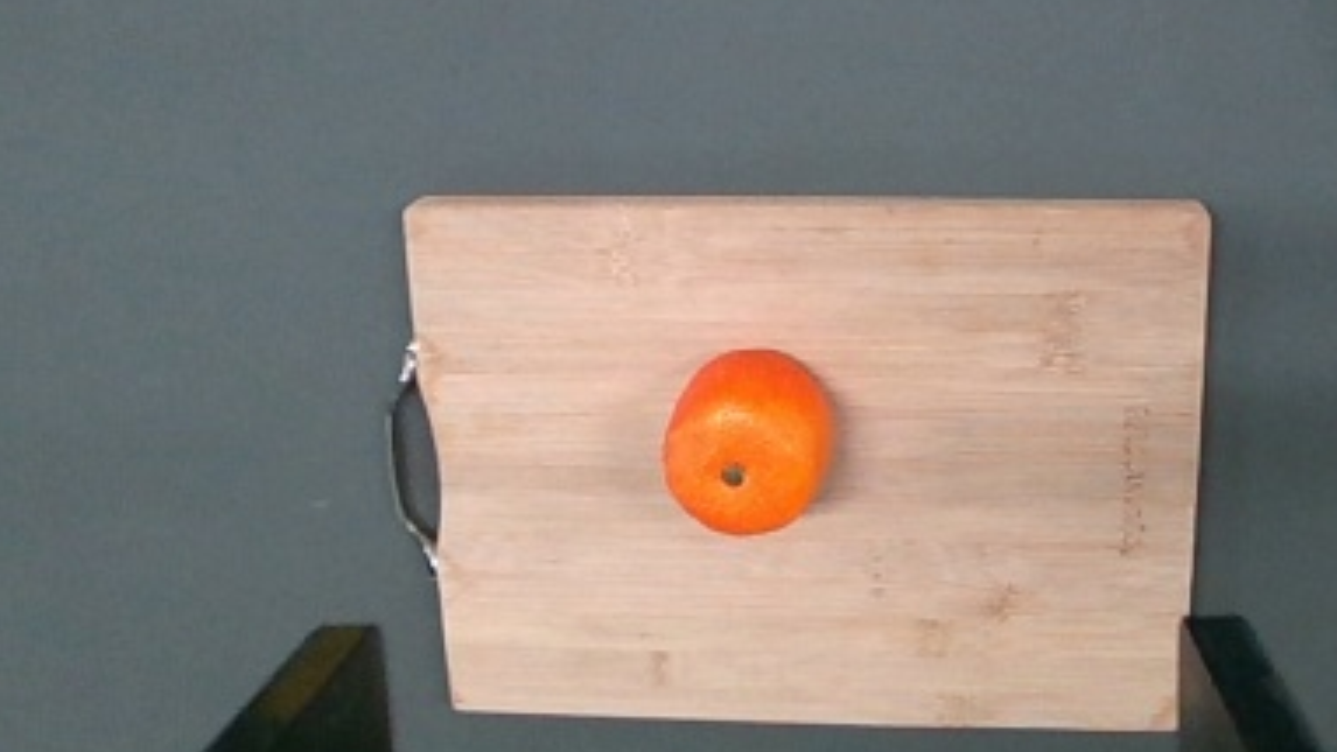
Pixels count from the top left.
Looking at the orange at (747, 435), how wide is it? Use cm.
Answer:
6.9
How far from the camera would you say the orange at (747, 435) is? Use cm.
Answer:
51.8
